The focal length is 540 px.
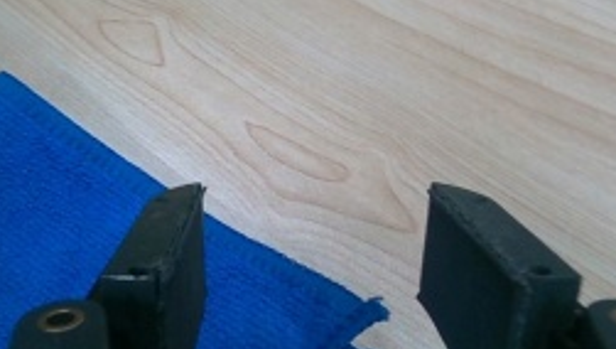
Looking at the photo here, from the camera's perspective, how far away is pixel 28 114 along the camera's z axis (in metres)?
0.145

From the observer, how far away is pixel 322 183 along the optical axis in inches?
6.43

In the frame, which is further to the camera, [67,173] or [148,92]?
[148,92]

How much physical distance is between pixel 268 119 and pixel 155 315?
0.364 ft

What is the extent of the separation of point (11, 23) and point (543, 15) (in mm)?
190

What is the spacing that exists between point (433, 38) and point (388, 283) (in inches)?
3.52

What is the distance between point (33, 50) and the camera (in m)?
0.181

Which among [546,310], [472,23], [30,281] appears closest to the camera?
[546,310]

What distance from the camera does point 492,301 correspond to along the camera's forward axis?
0.078m

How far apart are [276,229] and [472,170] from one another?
63mm

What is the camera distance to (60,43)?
183 mm

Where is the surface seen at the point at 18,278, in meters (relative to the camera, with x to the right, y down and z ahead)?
(-0.079, 0.028, 0.139)

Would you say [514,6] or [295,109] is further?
[514,6]

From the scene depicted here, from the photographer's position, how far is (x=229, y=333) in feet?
0.428

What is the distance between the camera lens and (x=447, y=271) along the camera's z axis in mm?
93

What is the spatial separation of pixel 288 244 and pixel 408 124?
56 mm

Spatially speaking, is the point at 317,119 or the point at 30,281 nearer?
the point at 30,281

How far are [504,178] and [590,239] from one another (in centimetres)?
2.9

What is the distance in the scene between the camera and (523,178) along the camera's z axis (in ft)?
0.547

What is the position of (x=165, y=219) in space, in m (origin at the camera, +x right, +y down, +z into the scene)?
(-0.023, 0.007, 0.085)

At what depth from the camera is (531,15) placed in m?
0.196

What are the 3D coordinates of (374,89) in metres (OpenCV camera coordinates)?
(0.022, -0.028, 0.179)

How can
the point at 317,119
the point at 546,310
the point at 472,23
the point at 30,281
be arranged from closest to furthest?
the point at 546,310, the point at 30,281, the point at 317,119, the point at 472,23
